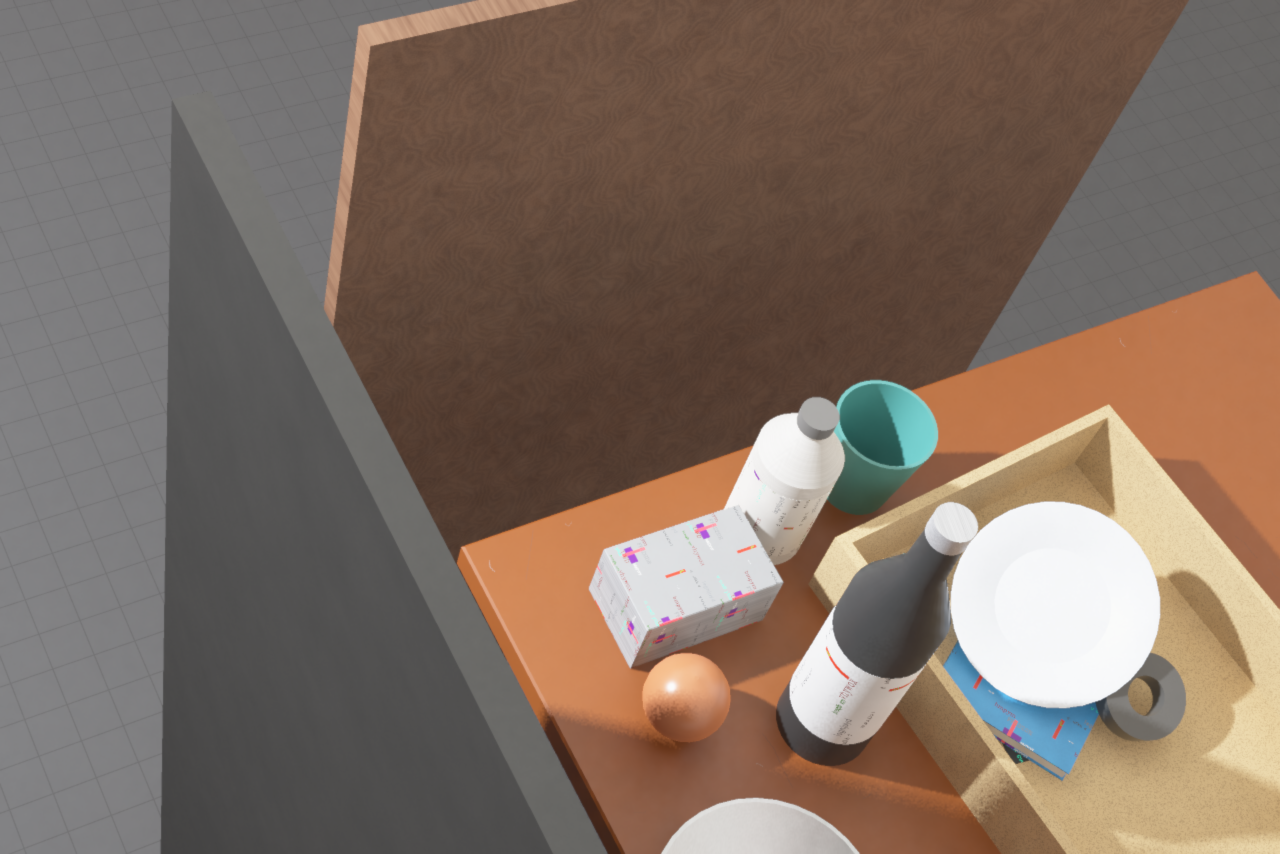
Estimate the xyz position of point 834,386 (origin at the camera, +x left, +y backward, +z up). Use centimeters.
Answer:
(-22.4, -219.9, 4.7)

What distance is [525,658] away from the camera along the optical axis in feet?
4.79

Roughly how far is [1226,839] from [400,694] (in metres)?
0.85

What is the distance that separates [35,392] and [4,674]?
363mm

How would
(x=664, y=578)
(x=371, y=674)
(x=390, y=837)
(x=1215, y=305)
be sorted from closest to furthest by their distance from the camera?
(x=371, y=674) → (x=390, y=837) → (x=664, y=578) → (x=1215, y=305)

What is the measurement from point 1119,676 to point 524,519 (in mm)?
777

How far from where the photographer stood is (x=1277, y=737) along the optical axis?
1.56 meters

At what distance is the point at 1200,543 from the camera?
1.58 meters

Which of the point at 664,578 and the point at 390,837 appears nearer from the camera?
the point at 390,837

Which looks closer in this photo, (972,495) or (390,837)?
(390,837)

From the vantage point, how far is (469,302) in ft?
5.47

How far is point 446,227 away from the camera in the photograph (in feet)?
5.11

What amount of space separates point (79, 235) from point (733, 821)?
4.367 feet

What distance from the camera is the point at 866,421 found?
159.6 cm

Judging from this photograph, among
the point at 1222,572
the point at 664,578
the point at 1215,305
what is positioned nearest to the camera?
the point at 664,578

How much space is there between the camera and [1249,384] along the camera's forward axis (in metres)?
1.77

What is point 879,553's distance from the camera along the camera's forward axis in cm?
155.8

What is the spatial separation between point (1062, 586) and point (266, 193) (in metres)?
1.31

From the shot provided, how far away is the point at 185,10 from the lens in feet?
8.54

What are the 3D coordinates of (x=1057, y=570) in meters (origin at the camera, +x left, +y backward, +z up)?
(-0.335, -1.533, -0.115)

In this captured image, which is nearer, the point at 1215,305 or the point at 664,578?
the point at 664,578

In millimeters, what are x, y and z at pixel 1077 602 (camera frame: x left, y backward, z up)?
(-349, -1527, -140)

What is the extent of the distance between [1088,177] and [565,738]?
5.414 ft
